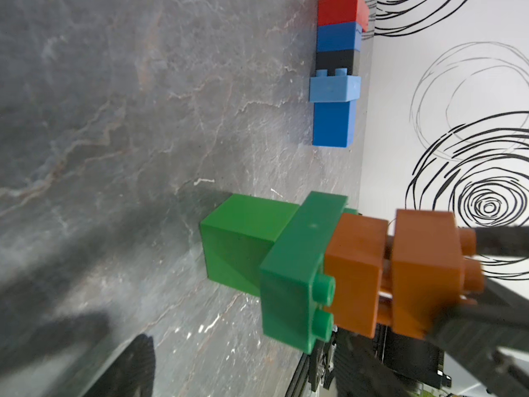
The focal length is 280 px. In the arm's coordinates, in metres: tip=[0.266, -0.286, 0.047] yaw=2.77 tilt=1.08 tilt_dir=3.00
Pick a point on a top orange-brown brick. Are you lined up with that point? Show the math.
Top orange-brown brick: at (423, 271)
Where the gripper would land if lowered vertically: (158, 307)
Gap right in the image ≈ 0.025 m
Gap up in the image ≈ 0.027 m
Image right, in the arm's axes = (cos(yaw), sin(yaw)) = (cos(2.77), sin(2.77)) = (-0.932, 0.363)
Image up, in the arm's axes = (-sin(yaw), cos(yaw)) = (-0.363, -0.932)
Move = gap right × image right + gap up × image up = 0.025 × (-0.932, 0.363) + 0.027 × (-0.363, -0.932) = (-0.033, -0.016) m
New position = tip + move = (0.266, -0.286) + (-0.033, -0.016) = (0.233, -0.302) m
Distance to move = √((-0.033)² + (-0.016)²) = 0.037 m
Lined up (within 0.02 m)? 0.037 ≥ 0.02, so no
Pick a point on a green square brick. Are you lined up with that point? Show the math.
Green square brick: at (239, 240)
Where the gripper would land if lowered vertically: (158, 307)
Gap right in the image ≈ 0.029 m
Gap up in the image ≈ 0.019 m
Image right, in the arm's axes = (cos(yaw), sin(yaw)) = (cos(2.77), sin(2.77)) = (-0.932, 0.363)
Image up, in the arm's axes = (-sin(yaw), cos(yaw)) = (-0.363, -0.932)
Move = gap right × image right + gap up × image up = 0.029 × (-0.932, 0.363) + 0.019 × (-0.363, -0.932) = (-0.034, -0.007) m
New position = tip + move = (0.266, -0.286) + (-0.034, -0.007) = (0.232, -0.293) m
Distance to move = √((-0.034)² + (-0.007)²) = 0.035 m
Lined up (within 0.02 m)? 0.035 ≥ 0.02, so no
